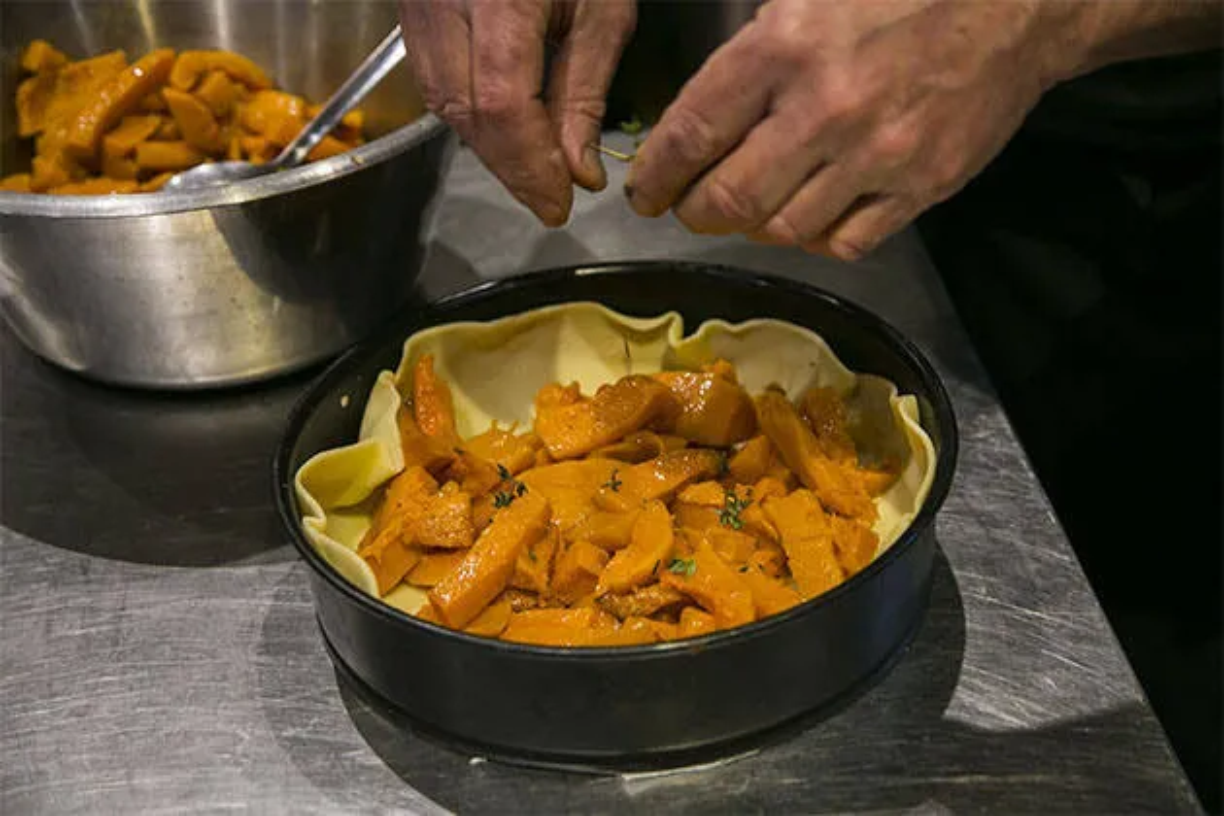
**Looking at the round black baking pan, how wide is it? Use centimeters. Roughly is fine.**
23 cm

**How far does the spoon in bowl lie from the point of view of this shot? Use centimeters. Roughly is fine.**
101 cm

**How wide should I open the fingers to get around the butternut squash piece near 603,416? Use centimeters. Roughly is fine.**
2 cm

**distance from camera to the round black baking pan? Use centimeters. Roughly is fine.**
74 cm

